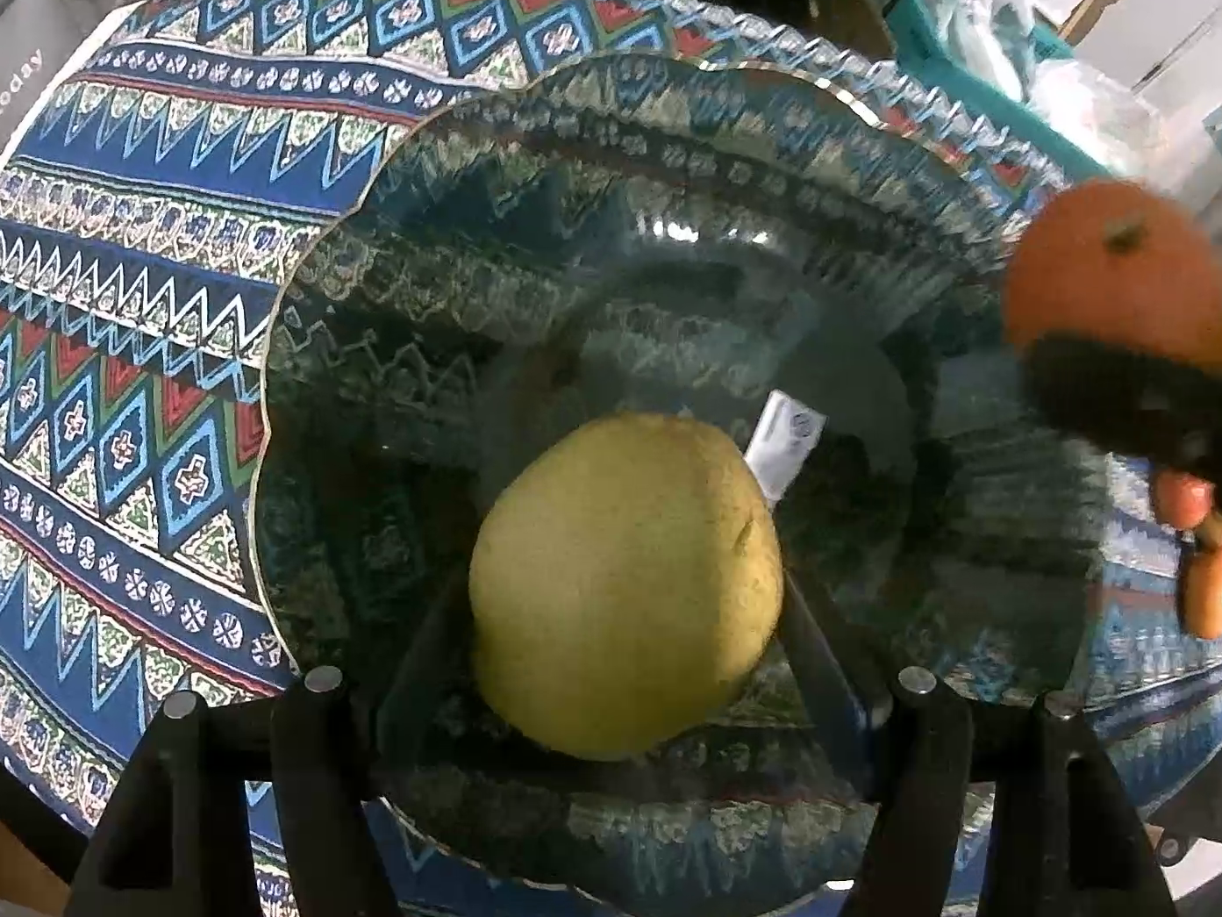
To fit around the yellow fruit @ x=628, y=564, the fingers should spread 56mm.
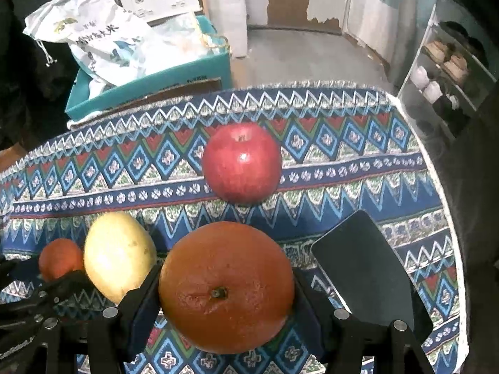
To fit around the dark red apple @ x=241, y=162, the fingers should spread 64mm.
